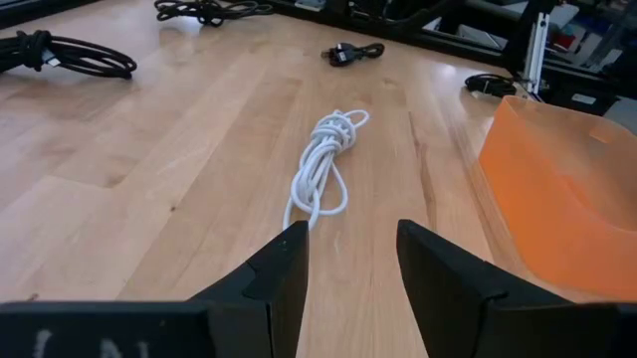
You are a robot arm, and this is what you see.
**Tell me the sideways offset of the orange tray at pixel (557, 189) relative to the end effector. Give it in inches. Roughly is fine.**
right by 6 inches

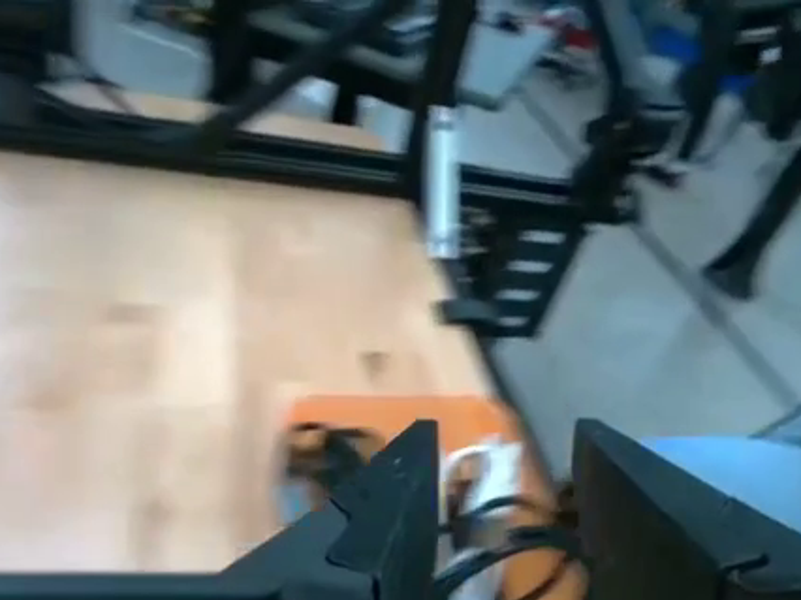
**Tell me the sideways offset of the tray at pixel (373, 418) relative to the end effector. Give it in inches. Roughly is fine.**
left by 2 inches

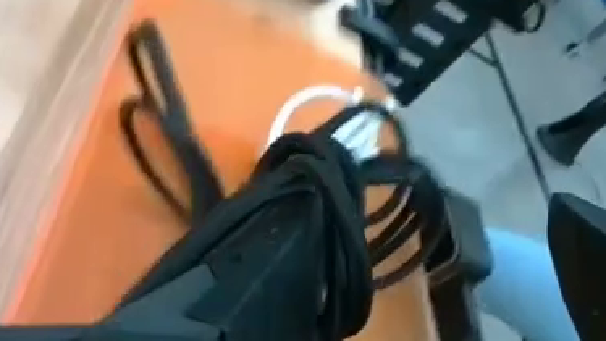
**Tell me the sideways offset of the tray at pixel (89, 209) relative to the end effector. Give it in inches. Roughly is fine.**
left by 5 inches

